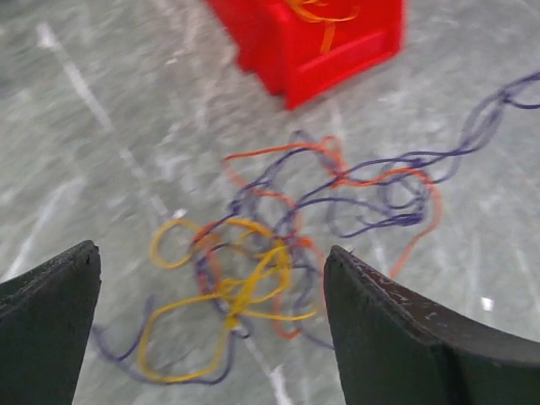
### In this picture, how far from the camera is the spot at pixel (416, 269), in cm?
34.9

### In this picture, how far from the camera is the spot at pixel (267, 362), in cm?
29.3

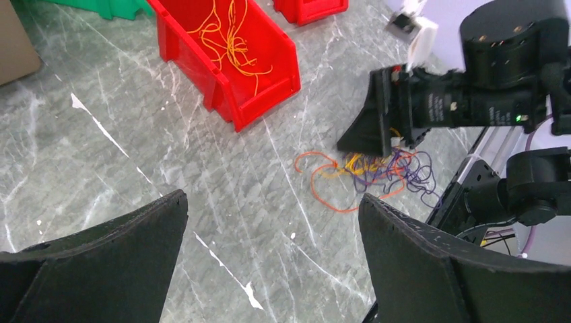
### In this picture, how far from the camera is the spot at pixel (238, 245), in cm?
33.5

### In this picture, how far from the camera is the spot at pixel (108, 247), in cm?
8.2

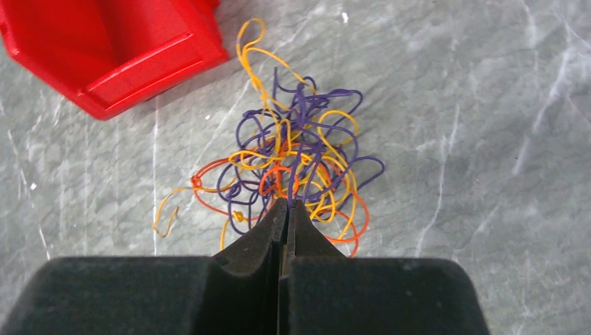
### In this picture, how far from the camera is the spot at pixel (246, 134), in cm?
23.8

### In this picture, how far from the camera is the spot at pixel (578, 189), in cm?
18.9

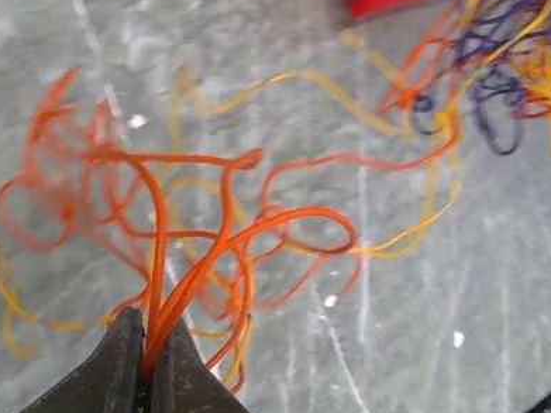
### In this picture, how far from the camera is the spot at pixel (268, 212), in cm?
32.0

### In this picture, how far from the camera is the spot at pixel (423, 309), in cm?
38.1

